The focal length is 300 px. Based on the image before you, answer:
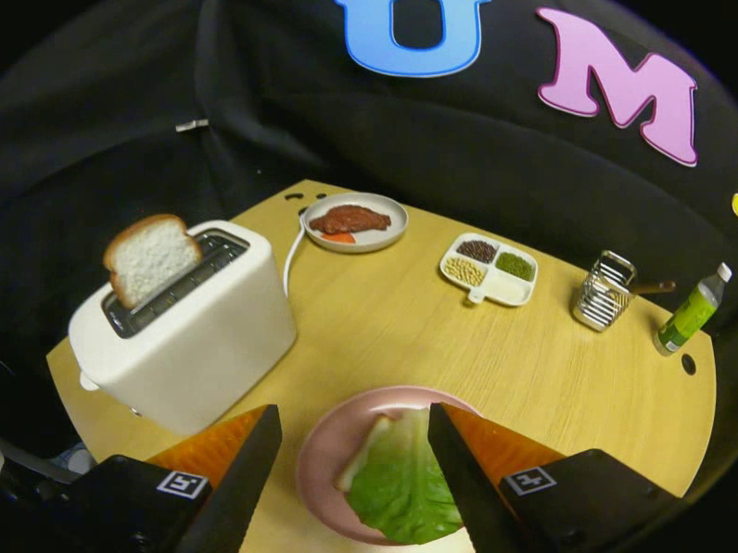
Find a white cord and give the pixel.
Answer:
[289,260]

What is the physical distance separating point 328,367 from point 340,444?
107 millimetres

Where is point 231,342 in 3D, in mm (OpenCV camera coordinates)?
(-121, 65, 242)

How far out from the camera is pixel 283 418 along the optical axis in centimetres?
27.5

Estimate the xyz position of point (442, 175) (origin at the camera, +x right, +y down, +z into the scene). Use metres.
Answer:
(0.159, -0.250, 0.610)

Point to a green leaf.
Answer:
[400,483]

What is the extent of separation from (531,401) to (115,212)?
38.57 inches

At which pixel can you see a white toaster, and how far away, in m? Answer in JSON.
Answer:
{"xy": [186, 334], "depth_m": 0.194}

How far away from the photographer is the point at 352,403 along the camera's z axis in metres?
0.272

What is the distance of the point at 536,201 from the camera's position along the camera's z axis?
0.534 m

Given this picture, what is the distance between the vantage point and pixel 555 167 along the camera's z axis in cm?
46.8

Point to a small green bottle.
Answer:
(688,311)

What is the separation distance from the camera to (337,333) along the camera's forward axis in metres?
0.373

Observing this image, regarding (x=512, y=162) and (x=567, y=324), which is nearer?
(x=567, y=324)

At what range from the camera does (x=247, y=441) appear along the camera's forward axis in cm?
9.9

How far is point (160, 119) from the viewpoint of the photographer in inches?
22.45

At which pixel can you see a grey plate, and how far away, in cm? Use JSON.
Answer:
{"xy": [370, 240], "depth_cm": 53.5}

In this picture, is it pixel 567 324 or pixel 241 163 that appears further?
pixel 241 163

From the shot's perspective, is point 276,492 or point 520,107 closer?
point 276,492

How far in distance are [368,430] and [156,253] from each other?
272 mm

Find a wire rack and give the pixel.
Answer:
[604, 292]

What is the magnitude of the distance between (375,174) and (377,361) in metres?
0.527

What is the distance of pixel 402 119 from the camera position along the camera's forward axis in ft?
1.846
